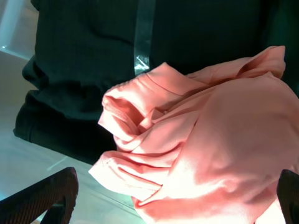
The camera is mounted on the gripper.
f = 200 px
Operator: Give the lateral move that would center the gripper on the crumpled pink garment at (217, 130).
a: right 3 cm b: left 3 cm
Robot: a: right 3 cm
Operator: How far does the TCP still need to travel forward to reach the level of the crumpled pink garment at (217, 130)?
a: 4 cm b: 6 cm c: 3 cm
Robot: b: 6 cm
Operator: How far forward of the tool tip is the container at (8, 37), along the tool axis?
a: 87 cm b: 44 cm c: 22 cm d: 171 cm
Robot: c: 22 cm
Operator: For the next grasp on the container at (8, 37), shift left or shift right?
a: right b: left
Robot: b: left
